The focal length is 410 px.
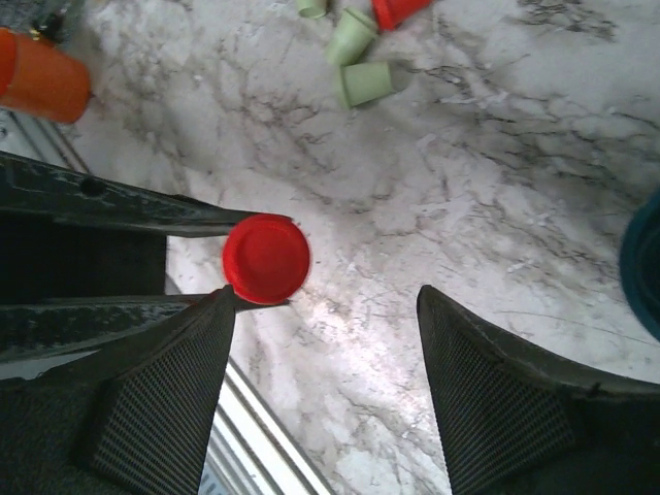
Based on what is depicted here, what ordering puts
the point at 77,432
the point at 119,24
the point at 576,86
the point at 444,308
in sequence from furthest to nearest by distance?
the point at 119,24
the point at 576,86
the point at 444,308
the point at 77,432

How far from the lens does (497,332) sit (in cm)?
9.9

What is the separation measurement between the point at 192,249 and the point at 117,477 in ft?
1.191

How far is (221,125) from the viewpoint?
0.404 meters

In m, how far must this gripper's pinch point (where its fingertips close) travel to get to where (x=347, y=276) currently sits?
0.188

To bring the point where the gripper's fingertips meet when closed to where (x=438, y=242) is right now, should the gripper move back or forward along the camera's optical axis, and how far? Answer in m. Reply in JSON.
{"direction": "forward", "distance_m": 0.154}

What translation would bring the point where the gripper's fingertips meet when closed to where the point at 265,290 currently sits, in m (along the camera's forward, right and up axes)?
(0.011, -0.021, 0.002)

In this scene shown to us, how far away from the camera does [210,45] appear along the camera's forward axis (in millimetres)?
414

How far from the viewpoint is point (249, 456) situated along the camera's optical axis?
1.231 ft

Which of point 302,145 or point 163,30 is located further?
point 163,30

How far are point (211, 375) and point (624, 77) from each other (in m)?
0.297

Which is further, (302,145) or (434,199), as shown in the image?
(302,145)

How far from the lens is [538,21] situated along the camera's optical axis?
277 mm

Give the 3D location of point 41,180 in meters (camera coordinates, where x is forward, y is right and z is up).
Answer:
(0.145, -0.105, 0.025)

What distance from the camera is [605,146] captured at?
25.7cm

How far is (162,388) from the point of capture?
84mm

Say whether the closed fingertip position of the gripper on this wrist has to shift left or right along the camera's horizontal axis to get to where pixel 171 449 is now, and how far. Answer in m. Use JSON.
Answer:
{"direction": "left", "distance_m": 0.030}

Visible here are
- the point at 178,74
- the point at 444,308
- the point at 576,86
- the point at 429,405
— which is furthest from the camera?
the point at 178,74

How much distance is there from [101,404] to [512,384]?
0.069m

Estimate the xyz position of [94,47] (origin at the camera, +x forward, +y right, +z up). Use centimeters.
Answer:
(50.4, -29.9, 25.4)

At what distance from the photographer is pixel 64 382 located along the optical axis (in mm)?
65

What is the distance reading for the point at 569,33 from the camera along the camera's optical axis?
26.9cm

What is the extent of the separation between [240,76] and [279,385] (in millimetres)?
296

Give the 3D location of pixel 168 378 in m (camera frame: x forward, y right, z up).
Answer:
(0.087, -0.035, -0.028)

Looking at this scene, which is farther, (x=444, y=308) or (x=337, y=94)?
(x=337, y=94)

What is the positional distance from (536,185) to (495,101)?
0.221 ft

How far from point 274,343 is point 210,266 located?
0.341 feet
